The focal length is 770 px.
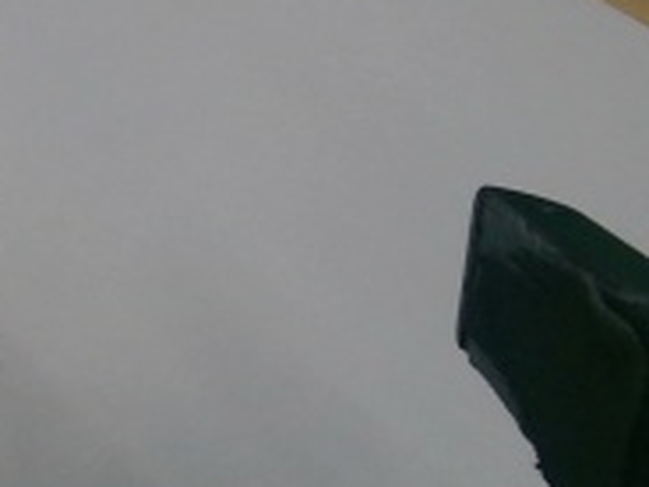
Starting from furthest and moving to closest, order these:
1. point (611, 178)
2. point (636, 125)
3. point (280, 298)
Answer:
1. point (636, 125)
2. point (611, 178)
3. point (280, 298)

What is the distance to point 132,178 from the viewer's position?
0.213 m

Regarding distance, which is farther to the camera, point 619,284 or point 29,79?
point 29,79

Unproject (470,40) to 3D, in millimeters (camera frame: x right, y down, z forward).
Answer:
(59, -85, 335)

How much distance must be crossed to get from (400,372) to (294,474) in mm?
44

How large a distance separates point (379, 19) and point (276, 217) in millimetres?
131

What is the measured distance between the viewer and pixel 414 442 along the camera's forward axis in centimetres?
19.7

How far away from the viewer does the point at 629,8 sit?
46.1 cm

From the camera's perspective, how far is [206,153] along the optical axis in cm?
23.1

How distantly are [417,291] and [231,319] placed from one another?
0.196ft

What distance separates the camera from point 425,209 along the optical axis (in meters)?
0.254

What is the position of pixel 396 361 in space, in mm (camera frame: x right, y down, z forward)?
(17, 30, 210)

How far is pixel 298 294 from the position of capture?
0.211 m

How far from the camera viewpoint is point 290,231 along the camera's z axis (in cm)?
22.4

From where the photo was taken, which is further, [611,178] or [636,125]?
[636,125]

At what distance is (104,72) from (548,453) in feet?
0.618

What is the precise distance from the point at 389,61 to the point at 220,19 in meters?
0.068

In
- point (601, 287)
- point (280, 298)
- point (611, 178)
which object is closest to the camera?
point (601, 287)

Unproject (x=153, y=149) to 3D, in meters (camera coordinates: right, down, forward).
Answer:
(-0.051, -0.028, 0.223)

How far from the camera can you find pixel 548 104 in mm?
324

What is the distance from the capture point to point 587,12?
395 mm

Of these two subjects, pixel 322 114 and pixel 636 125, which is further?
pixel 636 125

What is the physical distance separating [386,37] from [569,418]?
0.246 meters
